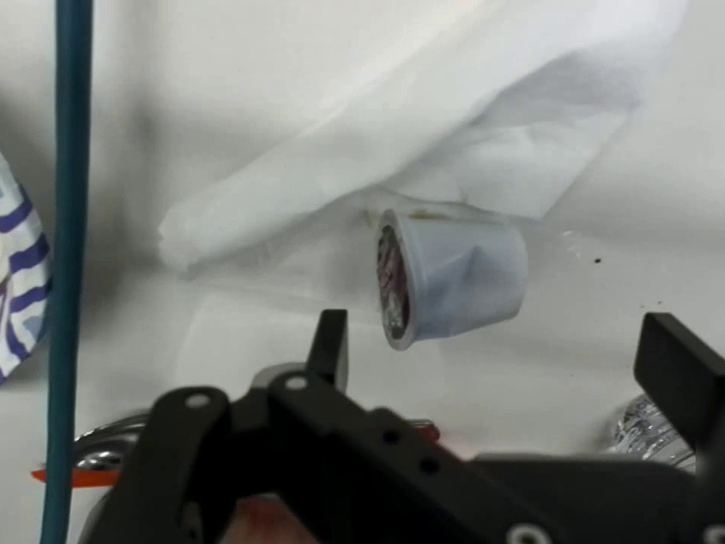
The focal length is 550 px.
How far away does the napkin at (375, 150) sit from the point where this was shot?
About 16.3 cm.
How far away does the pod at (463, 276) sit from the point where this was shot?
About 18.0 cm.
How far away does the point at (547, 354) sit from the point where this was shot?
About 25.9 cm.
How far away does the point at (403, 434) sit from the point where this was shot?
About 9.2 cm.
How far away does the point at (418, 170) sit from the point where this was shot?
About 19.7 cm.
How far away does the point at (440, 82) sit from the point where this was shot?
About 15.8 cm.
